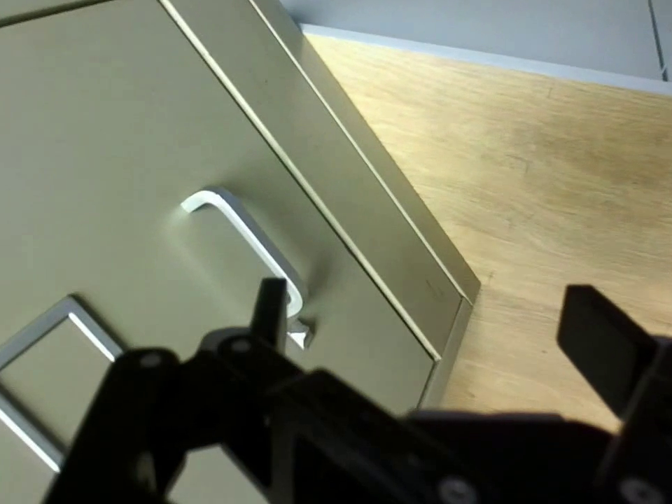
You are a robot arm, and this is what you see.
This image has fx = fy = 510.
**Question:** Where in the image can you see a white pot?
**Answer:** This image doesn't seem to have a white pot in it.

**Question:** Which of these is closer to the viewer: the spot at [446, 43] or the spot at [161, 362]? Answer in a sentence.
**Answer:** The closer one is the spot at [161, 362].

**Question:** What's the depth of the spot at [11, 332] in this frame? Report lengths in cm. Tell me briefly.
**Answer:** 21.4 cm or so.

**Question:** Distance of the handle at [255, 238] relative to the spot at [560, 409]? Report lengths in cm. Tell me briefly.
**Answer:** Straight line: 43.5 cm.

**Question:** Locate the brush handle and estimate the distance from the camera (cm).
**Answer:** I don't see any brush handle in this image.

